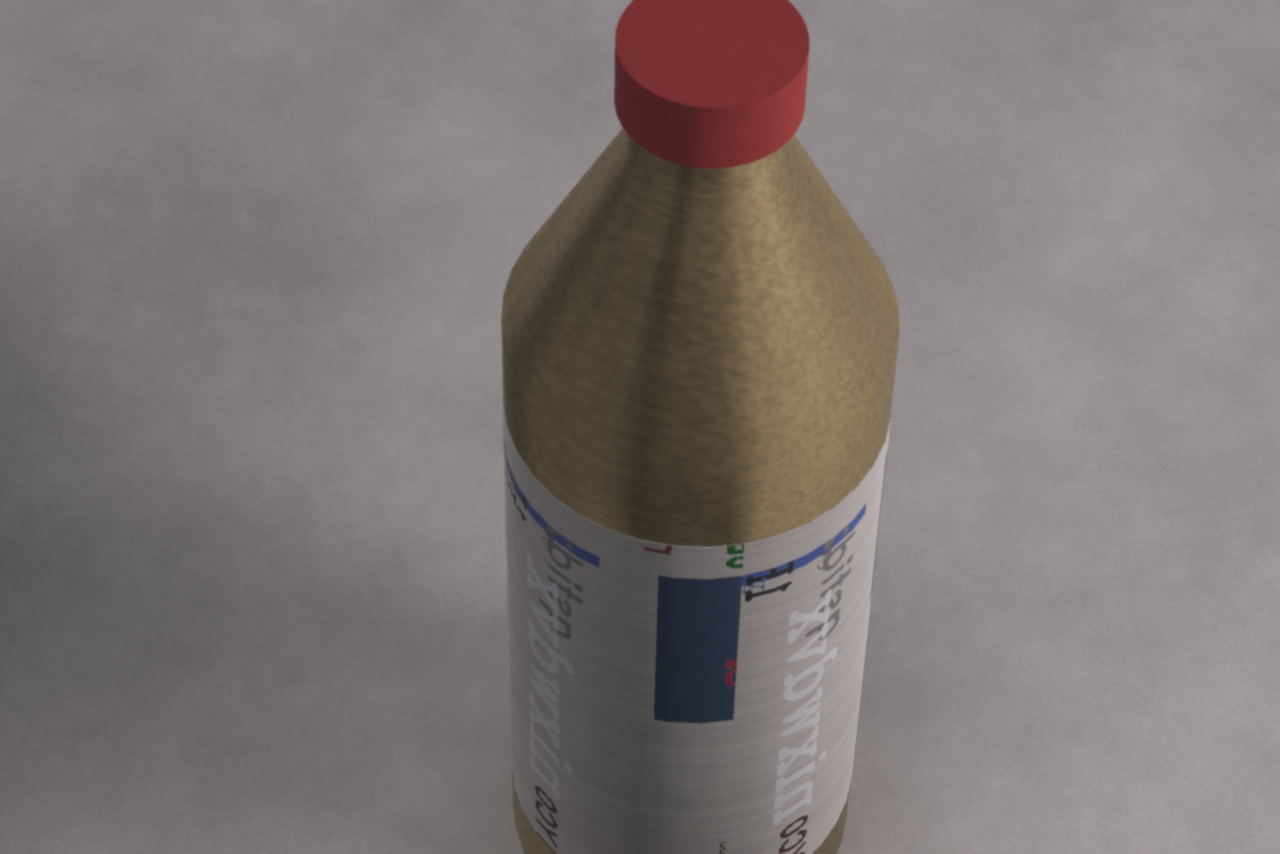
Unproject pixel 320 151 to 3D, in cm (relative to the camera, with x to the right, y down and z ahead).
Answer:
(-7.5, -6.4, 79.9)

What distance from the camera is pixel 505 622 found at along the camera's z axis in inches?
27.97

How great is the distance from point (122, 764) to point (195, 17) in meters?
0.219

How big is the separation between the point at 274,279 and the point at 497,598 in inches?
4.12

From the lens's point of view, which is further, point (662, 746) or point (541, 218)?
point (541, 218)

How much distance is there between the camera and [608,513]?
56.6 centimetres

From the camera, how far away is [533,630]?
0.610 meters

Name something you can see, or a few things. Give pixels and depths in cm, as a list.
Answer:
- bottle (694, 461): 55.1 cm

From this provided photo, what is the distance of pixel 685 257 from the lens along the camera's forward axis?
1.762 feet

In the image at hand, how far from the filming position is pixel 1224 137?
2.646 ft

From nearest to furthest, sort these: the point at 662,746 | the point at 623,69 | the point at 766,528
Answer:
the point at 623,69 → the point at 766,528 → the point at 662,746

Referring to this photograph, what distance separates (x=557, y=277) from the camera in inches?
21.83

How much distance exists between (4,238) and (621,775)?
237 mm

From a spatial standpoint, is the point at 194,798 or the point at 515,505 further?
the point at 194,798

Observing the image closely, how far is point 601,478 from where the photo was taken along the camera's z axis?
0.560m

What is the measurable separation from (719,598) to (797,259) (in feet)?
0.218

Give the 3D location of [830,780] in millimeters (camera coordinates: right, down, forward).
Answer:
(36, 67, 644)

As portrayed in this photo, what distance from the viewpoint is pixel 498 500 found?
732 mm
